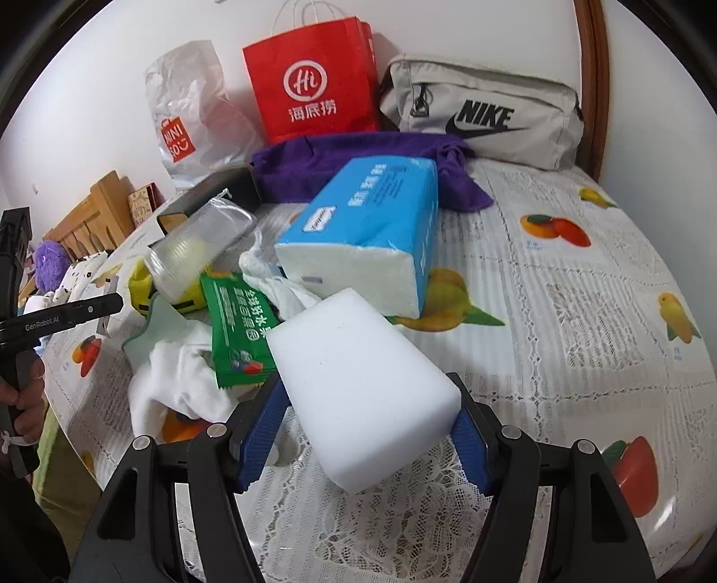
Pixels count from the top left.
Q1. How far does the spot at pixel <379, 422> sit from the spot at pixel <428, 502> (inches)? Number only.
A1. 2.4

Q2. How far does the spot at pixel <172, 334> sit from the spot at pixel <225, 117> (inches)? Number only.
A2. 18.5

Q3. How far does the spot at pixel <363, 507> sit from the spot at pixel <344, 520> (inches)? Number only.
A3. 0.4

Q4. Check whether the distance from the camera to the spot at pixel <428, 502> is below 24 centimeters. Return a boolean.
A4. True

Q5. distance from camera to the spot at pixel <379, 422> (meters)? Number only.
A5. 0.082

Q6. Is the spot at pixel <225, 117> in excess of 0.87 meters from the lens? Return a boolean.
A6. False

